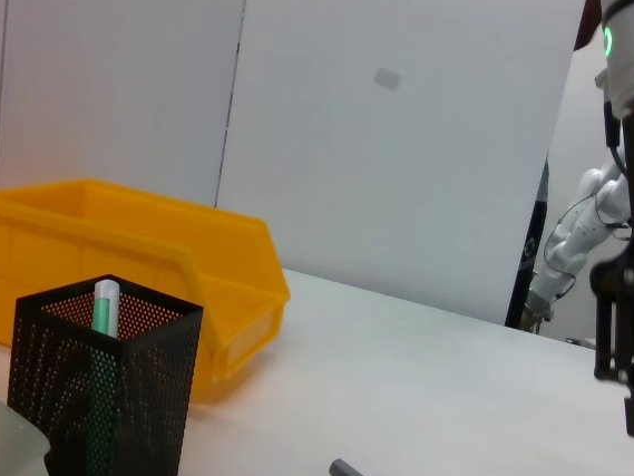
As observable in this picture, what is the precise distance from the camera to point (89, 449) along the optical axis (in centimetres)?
34.4

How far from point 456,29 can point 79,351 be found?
62.5cm

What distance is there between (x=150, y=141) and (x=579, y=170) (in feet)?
6.831

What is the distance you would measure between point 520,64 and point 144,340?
2.024 feet

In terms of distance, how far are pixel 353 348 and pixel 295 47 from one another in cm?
40.0

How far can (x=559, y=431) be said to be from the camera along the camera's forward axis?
0.564 metres

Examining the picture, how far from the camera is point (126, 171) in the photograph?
2.264ft

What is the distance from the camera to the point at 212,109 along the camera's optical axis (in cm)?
84.2

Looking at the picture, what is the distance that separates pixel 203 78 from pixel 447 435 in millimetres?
496

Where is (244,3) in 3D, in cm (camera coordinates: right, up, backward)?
(-9.1, 29.5, -85.4)

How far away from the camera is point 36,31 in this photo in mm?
527

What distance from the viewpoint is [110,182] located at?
668 millimetres

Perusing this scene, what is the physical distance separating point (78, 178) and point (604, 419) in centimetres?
51.4

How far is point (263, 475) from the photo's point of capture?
0.429 m

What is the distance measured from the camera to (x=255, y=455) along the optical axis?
1.478 ft

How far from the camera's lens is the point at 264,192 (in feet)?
2.939

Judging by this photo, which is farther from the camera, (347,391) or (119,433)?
(347,391)

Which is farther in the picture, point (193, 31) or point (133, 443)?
point (193, 31)

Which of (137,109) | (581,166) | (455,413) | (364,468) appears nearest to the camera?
(364,468)

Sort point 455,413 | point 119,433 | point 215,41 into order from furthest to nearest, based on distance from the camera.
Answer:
point 215,41 > point 455,413 > point 119,433

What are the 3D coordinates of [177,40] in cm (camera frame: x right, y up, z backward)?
(-14.9, 21.2, -72.6)

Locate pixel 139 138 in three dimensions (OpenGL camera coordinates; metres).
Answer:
(-0.184, 0.103, -0.701)
